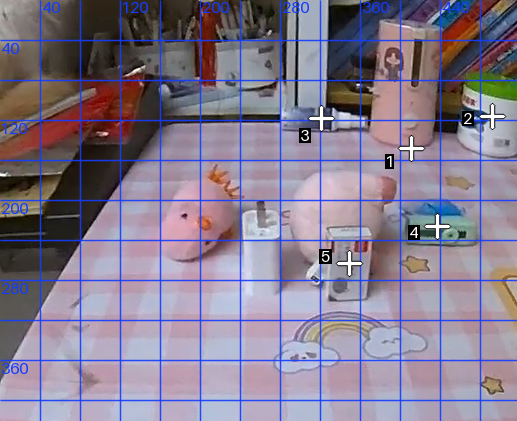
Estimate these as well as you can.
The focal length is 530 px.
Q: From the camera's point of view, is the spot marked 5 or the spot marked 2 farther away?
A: the spot marked 2
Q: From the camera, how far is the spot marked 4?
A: 45.8cm
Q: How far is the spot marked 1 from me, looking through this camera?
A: 69.3cm
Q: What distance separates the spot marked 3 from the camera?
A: 73.0cm
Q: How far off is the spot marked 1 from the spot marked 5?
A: 36.7cm
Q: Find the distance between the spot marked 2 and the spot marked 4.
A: 28.8cm
